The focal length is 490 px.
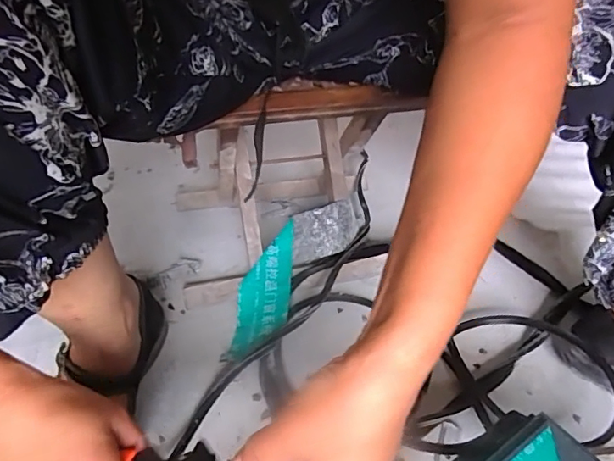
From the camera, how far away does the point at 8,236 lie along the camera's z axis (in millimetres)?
244

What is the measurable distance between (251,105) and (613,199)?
0.343m

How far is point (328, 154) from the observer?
65.3 cm

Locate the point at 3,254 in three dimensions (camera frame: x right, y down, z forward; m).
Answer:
(-0.152, 0.012, 0.245)

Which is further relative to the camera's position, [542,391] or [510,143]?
[542,391]

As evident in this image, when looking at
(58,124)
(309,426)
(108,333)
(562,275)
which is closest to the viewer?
(58,124)

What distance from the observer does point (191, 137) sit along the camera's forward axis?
17.63 inches

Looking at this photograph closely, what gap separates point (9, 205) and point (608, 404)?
0.587 metres

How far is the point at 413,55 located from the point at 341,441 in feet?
1.127

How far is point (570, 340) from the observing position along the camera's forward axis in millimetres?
547

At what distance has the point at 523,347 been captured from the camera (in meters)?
0.576

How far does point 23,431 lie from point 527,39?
35.5cm

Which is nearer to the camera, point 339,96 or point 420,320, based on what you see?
point 420,320

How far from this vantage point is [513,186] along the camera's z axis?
0.266 metres

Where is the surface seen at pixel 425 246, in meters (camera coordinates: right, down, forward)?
(0.062, 0.008, 0.258)

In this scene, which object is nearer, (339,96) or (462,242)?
(462,242)

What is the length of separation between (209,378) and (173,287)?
0.492 ft

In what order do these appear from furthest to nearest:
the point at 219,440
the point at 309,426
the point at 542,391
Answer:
the point at 542,391
the point at 219,440
the point at 309,426

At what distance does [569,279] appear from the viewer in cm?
70.6

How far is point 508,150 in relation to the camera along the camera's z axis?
25.9cm

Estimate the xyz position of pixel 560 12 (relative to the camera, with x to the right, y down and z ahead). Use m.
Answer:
(0.136, -0.117, 0.262)

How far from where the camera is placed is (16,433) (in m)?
0.282

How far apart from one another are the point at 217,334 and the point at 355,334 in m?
0.170
